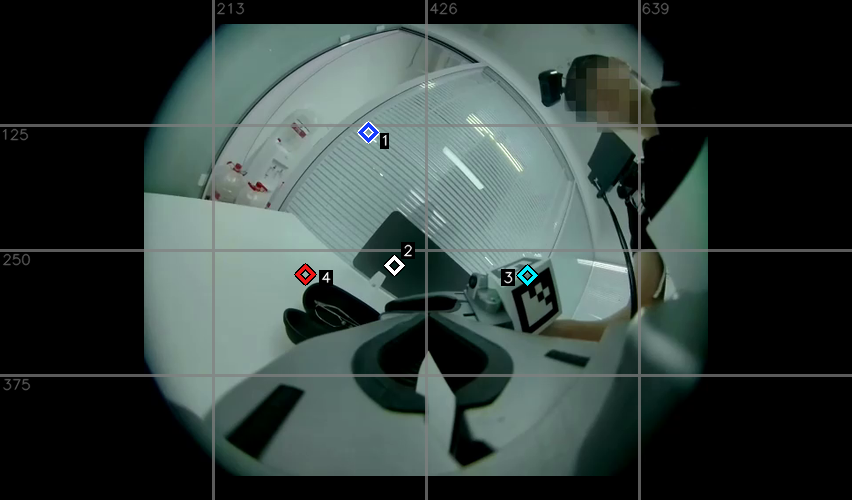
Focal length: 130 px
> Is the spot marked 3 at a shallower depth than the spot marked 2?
yes
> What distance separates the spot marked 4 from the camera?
22.4 cm
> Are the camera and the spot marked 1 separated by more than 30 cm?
yes
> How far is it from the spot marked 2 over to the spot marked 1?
51.2 cm
